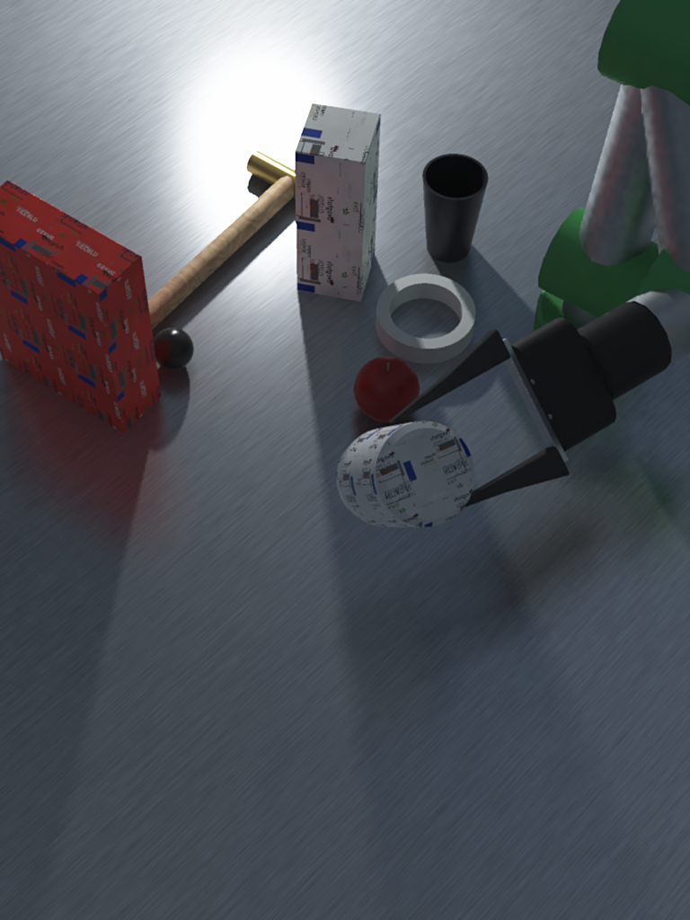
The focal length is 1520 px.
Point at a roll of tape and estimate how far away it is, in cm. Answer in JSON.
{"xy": [430, 291], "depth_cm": 160.3}
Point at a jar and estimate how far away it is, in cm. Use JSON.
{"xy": [406, 475], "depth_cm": 122.6}
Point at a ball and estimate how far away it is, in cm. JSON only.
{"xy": [173, 349], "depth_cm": 151.9}
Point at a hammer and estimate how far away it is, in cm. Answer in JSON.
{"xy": [229, 235], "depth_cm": 162.7}
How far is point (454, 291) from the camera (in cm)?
158.7
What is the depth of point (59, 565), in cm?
141.5
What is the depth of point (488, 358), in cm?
130.8
